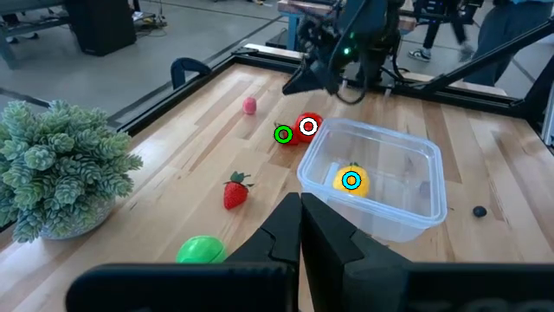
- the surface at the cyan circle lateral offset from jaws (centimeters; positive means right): 8.5
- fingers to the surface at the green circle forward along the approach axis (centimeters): 38.4
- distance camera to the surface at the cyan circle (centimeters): 37.3
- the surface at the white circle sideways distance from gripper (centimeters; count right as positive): 3.9
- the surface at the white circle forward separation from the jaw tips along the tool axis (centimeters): 37.6
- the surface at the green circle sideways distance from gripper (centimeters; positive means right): -0.4
